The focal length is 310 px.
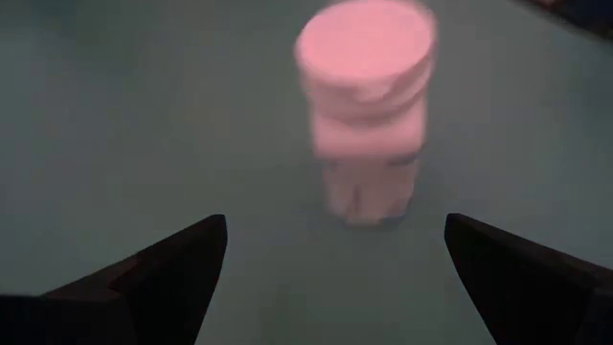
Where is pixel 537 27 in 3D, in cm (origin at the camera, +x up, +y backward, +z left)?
(9.3, -19.3, -14.4)

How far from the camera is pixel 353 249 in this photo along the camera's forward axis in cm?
14.3

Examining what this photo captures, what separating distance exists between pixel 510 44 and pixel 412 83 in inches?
5.89

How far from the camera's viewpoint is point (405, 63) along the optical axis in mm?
84

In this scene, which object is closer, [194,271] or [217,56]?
[194,271]

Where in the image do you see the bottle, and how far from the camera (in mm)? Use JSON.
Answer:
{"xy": [369, 105], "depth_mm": 90}

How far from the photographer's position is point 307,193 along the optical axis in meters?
0.16

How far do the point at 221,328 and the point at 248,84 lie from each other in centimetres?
15.0

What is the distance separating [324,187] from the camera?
162 mm

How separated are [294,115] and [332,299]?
0.356 feet

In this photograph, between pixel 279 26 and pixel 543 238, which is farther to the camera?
pixel 279 26

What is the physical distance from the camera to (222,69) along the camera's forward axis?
0.22 m

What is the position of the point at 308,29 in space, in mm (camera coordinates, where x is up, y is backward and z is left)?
(47, -100, 0)

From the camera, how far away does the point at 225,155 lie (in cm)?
18.4

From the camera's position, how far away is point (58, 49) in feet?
0.91

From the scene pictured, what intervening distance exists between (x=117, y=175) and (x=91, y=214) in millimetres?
26

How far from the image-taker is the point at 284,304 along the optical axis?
13.6 cm

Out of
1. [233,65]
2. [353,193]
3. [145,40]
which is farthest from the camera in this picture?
[145,40]
